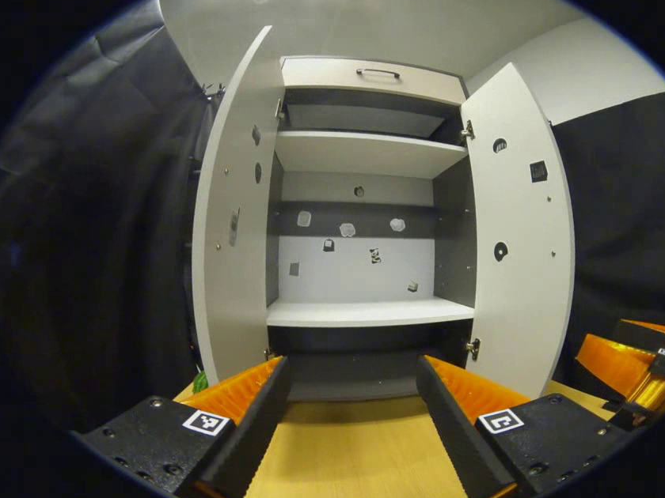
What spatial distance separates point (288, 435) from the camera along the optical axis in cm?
46.8

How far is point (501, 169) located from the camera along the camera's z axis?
39.6cm

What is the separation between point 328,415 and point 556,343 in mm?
604

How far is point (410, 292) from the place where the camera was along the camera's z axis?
782 mm

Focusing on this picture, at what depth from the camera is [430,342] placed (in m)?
0.75

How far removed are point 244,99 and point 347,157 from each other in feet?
1.25

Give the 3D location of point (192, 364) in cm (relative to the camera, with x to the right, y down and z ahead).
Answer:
(-57.6, 52.2, 81.4)

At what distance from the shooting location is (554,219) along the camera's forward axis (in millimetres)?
273

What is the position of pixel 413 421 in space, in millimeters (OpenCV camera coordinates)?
(207, 534, 508)

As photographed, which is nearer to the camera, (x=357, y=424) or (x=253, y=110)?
(x=253, y=110)

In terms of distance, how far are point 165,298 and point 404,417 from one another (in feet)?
2.82

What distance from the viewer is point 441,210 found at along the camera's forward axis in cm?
71.8

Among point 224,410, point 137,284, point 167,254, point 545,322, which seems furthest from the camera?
point 167,254

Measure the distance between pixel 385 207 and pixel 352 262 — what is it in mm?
223

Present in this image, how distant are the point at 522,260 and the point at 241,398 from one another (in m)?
0.46

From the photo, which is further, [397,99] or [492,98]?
[397,99]

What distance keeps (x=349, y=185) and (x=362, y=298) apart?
0.41 m

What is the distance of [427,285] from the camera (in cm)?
78.3

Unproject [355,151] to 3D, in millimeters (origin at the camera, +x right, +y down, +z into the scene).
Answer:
(53, -276, 585)

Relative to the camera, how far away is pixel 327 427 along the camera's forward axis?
510mm

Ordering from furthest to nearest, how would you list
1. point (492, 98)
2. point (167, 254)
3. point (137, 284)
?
1. point (167, 254)
2. point (137, 284)
3. point (492, 98)

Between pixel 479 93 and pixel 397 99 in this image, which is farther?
pixel 397 99

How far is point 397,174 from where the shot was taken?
29.72 inches
